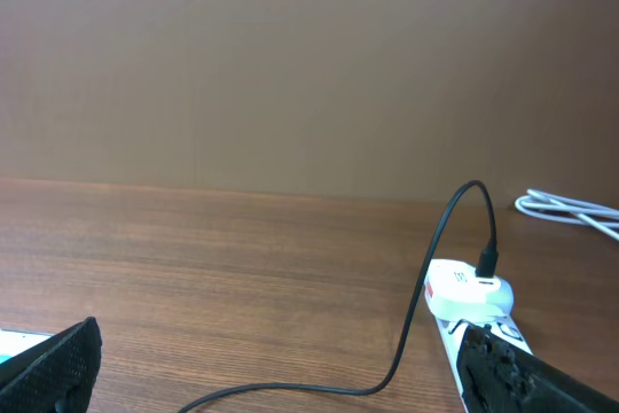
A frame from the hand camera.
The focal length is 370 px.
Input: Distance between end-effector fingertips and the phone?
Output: 0.35 m
